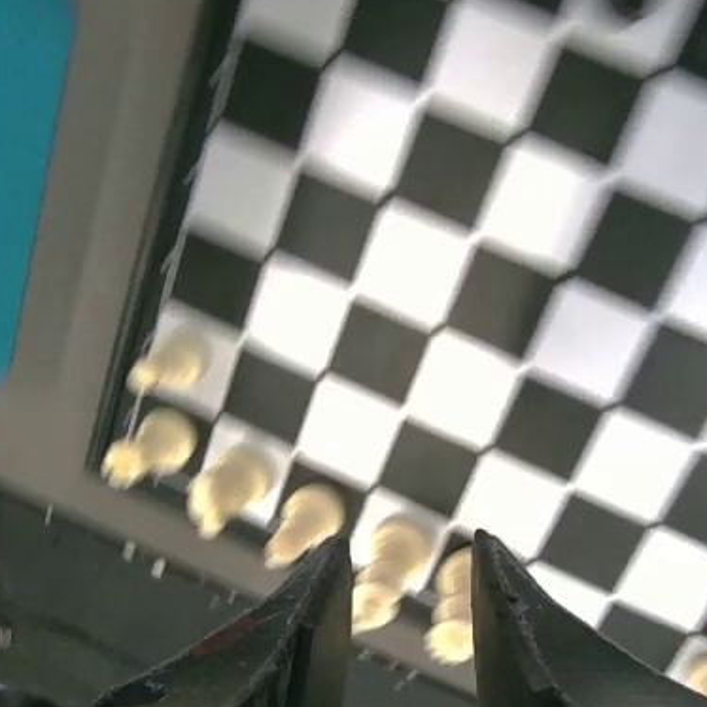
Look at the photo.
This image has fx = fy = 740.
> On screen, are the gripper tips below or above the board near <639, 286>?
In the shot, the gripper tips are below the board near <639, 286>.
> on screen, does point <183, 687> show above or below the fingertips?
Point <183, 687> appears below the fingertips in the image.
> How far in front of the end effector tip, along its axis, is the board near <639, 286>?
Around 132 mm forward.
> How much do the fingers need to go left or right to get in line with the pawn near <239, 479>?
It comes to 72 mm left.
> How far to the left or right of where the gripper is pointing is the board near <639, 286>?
Looks like 78 mm right.
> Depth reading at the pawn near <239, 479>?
Roughly 293 mm from the viewpoint.
